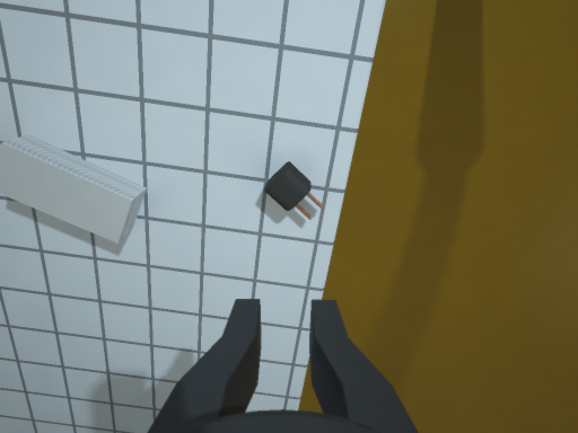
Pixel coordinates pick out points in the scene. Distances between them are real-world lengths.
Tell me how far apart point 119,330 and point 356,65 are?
0.32 metres

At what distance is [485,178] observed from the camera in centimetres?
108.9

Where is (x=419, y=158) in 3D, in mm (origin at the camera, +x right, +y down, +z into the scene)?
(387, -173, 1073)

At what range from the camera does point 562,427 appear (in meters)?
1.53

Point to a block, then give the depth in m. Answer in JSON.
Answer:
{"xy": [69, 187], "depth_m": 0.265}

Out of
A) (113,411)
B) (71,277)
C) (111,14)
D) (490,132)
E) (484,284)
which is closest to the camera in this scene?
(111,14)

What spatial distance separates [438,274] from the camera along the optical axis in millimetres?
1240

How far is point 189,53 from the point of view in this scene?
247mm

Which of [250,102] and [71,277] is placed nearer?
[250,102]

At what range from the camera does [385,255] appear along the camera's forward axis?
121.8 cm

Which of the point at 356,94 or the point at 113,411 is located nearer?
the point at 356,94

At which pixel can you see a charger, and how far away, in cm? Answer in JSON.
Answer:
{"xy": [290, 188], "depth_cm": 26.0}

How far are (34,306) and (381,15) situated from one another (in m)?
0.39

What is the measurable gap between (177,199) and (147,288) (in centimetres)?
9.8

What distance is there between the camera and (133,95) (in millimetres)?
261

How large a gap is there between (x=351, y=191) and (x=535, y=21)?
2.072 feet

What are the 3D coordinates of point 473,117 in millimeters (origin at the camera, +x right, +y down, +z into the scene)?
(520, -278, 1017)

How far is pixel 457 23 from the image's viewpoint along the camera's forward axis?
921 millimetres

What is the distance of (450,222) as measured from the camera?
1156 millimetres
